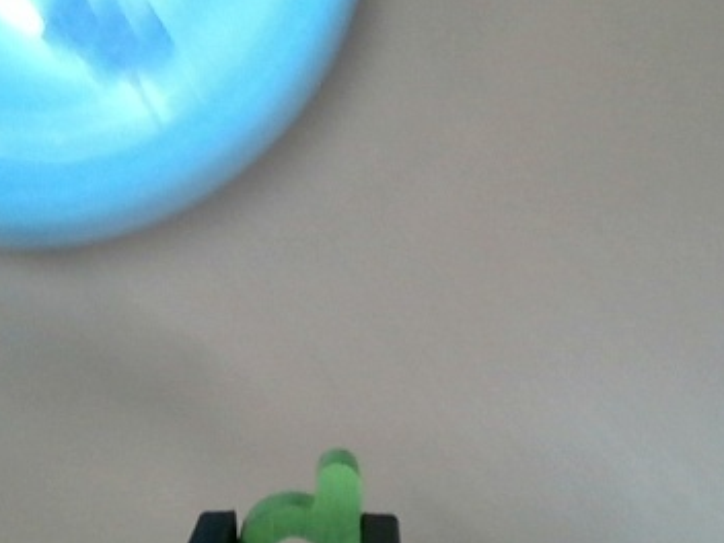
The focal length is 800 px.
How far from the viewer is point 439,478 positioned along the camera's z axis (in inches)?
9.87

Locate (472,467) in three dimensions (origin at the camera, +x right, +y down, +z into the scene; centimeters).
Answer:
(3.5, 6.2, 25.1)

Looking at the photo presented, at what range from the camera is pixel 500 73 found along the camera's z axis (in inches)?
10.18

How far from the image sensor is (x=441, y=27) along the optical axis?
25.8 centimetres

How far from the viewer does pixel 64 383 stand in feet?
0.81

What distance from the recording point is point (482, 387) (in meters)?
0.25

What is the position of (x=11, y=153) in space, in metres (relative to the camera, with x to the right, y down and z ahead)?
(-0.106, -0.036, 0.239)

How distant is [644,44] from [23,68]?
0.648ft

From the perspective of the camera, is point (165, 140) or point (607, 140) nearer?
point (165, 140)

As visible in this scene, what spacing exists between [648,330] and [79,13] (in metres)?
0.20

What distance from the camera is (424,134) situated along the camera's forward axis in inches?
10.07

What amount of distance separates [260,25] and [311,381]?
0.11 m

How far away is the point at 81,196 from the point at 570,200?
0.15 m

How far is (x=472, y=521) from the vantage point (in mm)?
251

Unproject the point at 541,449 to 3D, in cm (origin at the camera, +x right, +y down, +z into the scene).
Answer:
(5.7, 5.7, 25.3)

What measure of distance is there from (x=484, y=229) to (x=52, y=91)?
0.14 m

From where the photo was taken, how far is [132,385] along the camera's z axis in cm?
24.7

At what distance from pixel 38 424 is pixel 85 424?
1.5cm

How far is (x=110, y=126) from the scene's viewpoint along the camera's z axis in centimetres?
24.2
